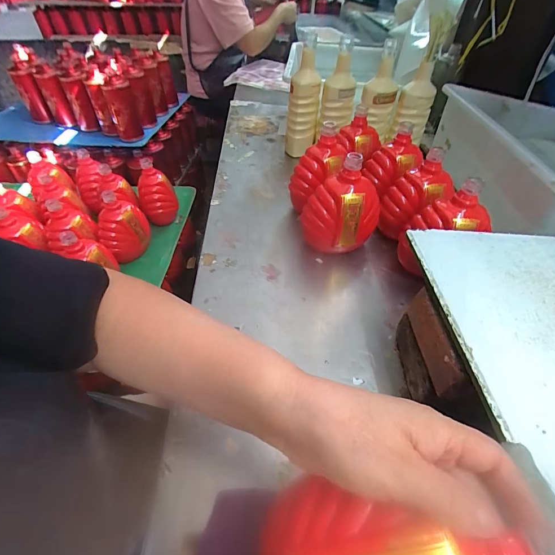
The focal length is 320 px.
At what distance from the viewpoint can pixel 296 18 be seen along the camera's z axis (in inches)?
46.85

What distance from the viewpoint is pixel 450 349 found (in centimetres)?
31.1

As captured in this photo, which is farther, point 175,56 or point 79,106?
point 175,56

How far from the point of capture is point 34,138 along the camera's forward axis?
3.416ft

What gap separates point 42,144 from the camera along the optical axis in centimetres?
103.7

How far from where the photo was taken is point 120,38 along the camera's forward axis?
58.03 inches

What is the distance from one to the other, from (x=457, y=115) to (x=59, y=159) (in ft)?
3.802

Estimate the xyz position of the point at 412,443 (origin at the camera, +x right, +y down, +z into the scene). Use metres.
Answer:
(0.076, 0.093, 0.177)

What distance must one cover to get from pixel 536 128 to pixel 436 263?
2.227 feet

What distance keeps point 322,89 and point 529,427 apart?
779 millimetres

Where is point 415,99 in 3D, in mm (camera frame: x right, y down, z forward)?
(304, -391, 689)

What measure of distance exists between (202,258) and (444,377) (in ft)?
1.334

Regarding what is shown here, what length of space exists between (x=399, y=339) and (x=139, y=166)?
96.7cm

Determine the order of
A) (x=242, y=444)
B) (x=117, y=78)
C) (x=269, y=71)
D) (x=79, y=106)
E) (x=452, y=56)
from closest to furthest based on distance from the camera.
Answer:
(x=242, y=444), (x=452, y=56), (x=117, y=78), (x=79, y=106), (x=269, y=71)

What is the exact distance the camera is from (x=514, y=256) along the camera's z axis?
1.305ft

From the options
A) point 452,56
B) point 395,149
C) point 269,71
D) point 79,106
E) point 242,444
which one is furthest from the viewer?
point 269,71

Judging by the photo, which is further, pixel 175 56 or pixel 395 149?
pixel 175 56

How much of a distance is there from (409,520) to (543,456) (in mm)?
139

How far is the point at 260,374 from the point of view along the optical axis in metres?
0.211

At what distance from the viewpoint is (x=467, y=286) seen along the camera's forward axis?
13.93 inches

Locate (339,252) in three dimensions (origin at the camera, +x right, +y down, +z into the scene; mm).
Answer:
(113, -45, 569)

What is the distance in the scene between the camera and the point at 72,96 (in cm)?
98.1

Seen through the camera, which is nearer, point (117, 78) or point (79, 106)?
point (117, 78)
